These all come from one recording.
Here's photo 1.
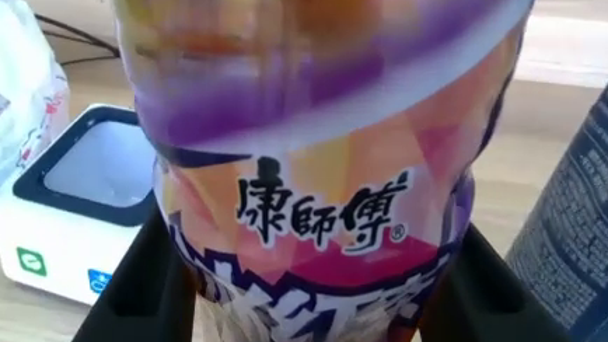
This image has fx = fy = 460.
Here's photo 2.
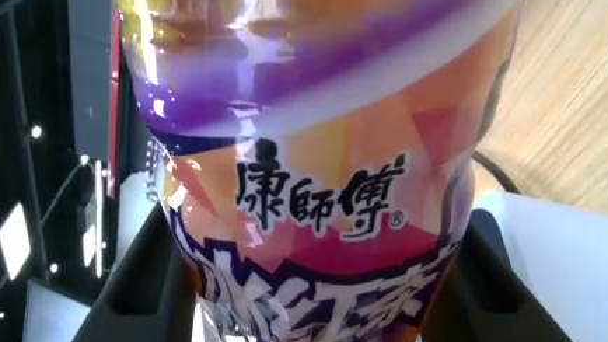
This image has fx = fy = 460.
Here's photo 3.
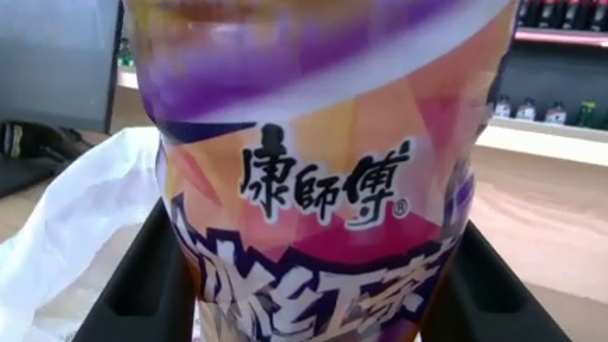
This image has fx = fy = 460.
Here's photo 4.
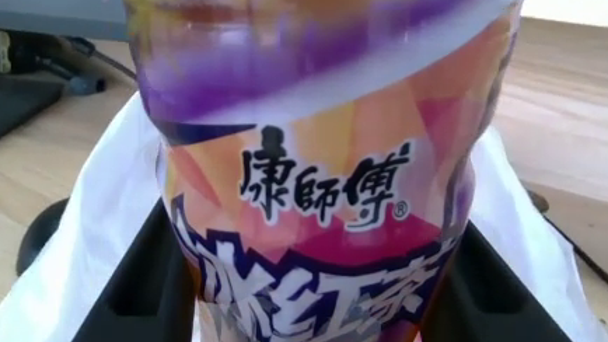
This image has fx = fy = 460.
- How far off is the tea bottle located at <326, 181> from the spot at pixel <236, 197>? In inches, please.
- Around 0.6 in, point to point.
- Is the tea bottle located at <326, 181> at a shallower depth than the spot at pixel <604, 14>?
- yes
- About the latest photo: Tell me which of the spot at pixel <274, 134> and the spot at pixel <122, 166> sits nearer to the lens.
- The nearer one is the spot at pixel <274, 134>.
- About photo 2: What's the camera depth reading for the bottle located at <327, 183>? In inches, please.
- I'd estimate 2.6 in.
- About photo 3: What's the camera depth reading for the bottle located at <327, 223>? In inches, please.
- 2.8 in from the camera.
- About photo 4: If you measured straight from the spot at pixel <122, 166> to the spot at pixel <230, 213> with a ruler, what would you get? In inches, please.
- It comes to 6.7 in.
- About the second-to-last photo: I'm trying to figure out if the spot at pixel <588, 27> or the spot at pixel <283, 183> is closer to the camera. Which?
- The spot at pixel <283, 183>.
